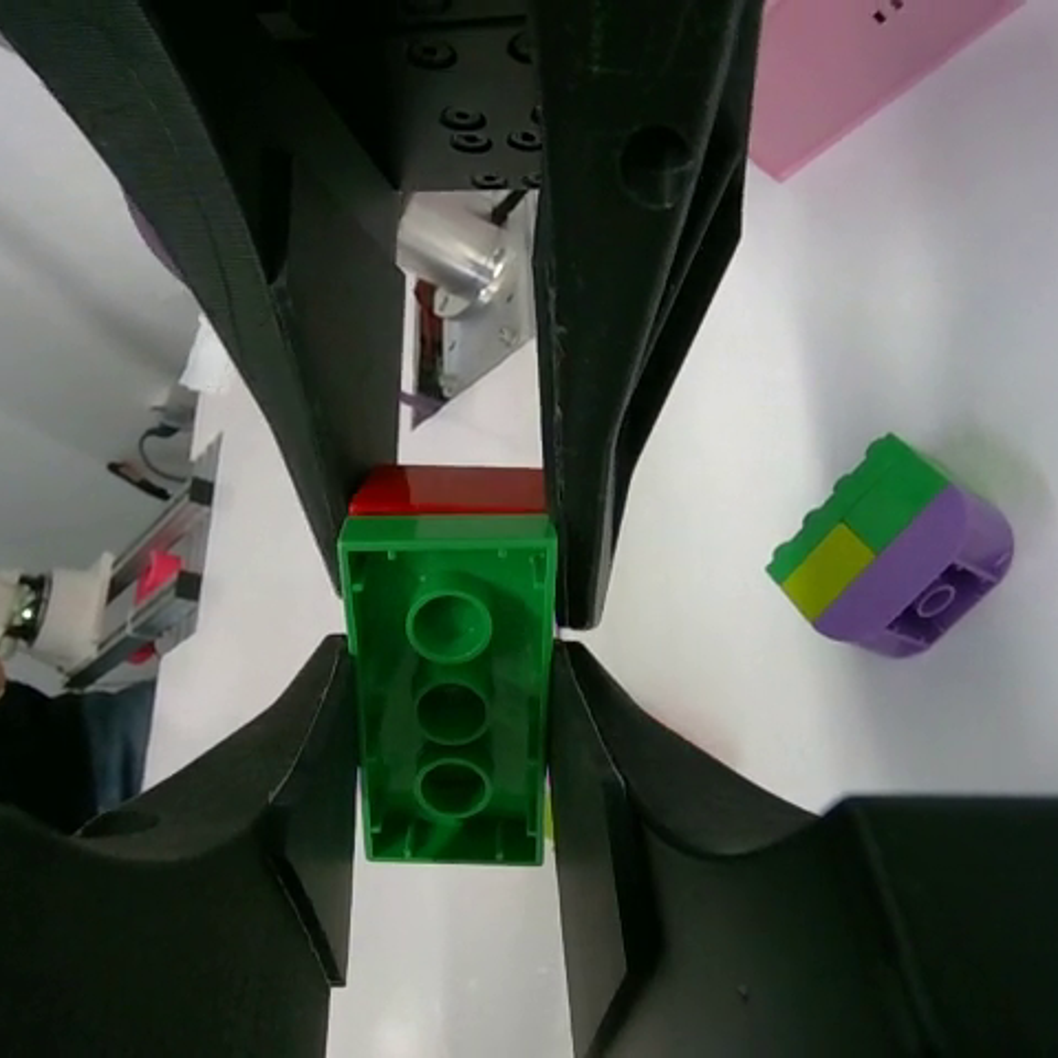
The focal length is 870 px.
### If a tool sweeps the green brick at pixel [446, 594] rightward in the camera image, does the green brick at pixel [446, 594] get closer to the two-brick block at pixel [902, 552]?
yes

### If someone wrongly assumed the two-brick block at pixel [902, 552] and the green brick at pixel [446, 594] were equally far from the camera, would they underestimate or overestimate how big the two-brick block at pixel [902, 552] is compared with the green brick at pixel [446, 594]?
underestimate

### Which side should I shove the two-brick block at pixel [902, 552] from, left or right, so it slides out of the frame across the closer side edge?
left

